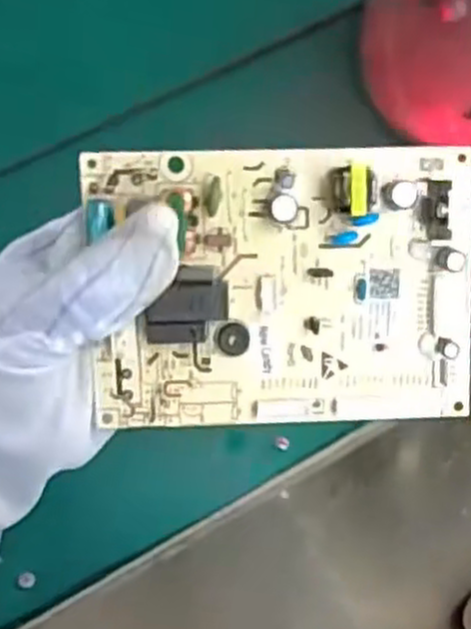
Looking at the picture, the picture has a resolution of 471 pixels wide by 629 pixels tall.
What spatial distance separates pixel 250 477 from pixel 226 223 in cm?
12.7

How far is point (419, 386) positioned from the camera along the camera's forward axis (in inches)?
11.26

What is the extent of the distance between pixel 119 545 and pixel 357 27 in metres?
0.312

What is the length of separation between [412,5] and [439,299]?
0.765ft

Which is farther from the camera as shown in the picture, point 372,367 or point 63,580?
point 63,580

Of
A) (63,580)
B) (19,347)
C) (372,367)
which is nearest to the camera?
(19,347)

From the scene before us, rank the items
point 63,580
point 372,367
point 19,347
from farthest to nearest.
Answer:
point 63,580
point 372,367
point 19,347

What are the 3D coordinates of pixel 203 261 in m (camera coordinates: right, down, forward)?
(-0.011, -0.019, 0.280)

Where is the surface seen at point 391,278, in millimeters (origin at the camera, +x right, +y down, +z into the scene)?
(58, -13, 280)

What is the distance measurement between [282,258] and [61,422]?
0.099m

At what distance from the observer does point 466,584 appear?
3.466ft

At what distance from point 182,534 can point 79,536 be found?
44 mm

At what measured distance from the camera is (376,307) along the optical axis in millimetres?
282

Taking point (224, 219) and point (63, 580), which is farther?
point (63, 580)

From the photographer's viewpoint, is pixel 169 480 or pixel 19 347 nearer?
pixel 19 347

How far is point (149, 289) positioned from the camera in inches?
10.05

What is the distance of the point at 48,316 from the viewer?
0.255 m

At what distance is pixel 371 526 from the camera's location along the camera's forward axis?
3.670 ft

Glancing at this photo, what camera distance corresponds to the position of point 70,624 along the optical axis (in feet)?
4.821

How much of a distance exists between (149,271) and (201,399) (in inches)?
2.35

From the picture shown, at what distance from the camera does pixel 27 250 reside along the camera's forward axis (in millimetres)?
290

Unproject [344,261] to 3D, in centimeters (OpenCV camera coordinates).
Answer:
(4.0, -1.9, 27.9)

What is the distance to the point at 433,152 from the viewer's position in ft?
0.899
